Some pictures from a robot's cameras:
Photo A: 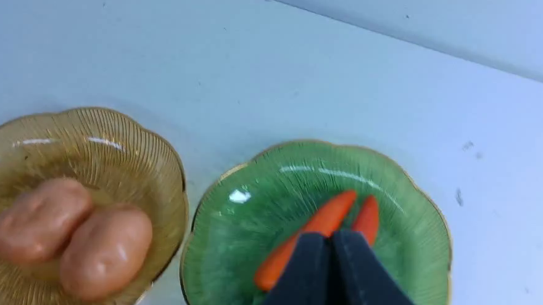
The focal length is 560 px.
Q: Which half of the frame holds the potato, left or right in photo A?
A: left
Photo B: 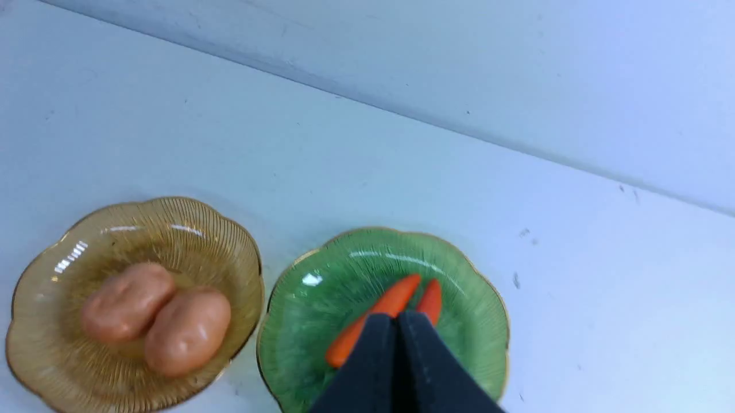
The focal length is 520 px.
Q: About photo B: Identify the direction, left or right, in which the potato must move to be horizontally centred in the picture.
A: right
